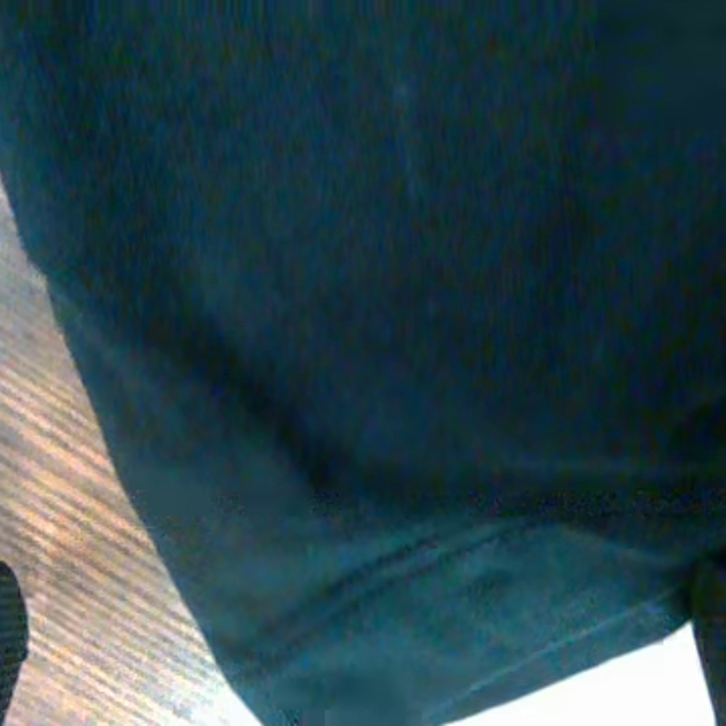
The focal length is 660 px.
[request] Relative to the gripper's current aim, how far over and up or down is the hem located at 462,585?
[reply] Move the gripper 1.9 centimetres right and 0.1 centimetres up.
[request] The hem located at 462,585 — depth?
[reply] Approximately 9.7 centimetres.
